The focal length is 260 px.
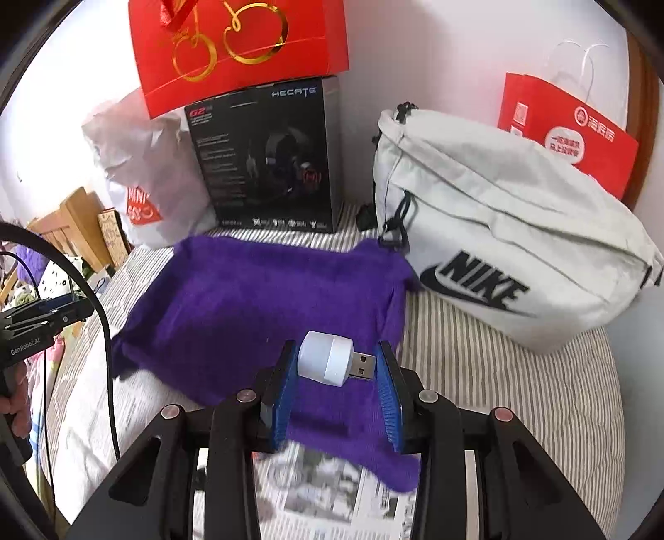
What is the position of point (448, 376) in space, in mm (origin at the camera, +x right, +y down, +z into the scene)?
(115, 97, 233)

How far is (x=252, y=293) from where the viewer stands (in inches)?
12.39

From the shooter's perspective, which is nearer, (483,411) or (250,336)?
(483,411)

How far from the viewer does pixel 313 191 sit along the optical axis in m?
0.339

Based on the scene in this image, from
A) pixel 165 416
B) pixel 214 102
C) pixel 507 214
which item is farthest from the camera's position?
pixel 214 102

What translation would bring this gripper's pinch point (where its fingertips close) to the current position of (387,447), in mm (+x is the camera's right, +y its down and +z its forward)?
(38, 91, 36)

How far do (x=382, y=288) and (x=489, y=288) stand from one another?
0.391ft

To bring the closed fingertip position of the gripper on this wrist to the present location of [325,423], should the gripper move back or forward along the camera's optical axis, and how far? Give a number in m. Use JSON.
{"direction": "forward", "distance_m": 0.078}

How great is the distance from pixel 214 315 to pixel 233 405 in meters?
0.259

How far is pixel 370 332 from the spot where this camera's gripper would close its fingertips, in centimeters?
14.4

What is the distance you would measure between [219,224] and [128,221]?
0.187 metres

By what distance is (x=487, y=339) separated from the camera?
257mm

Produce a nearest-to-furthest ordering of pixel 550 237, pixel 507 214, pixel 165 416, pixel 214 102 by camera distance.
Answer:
pixel 165 416 → pixel 550 237 → pixel 507 214 → pixel 214 102

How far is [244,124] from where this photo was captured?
27.3cm

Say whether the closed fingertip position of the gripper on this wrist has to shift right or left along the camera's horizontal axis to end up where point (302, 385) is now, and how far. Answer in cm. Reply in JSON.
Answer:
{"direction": "left", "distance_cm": 3.5}

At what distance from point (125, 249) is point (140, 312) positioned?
22.15 inches

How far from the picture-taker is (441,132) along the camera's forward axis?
205 millimetres

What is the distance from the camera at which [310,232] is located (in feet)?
1.306

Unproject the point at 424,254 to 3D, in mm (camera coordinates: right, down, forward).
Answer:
(92, -30, 258)

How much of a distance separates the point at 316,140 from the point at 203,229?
0.884 ft

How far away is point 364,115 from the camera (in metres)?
0.326

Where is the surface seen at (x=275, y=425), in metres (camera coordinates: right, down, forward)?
(-0.018, 0.041, 0.065)

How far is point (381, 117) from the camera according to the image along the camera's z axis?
0.245 meters

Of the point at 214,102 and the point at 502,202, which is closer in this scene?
the point at 502,202

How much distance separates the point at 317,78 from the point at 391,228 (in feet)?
0.642

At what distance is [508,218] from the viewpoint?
8.00 inches

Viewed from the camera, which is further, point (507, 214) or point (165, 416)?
point (507, 214)
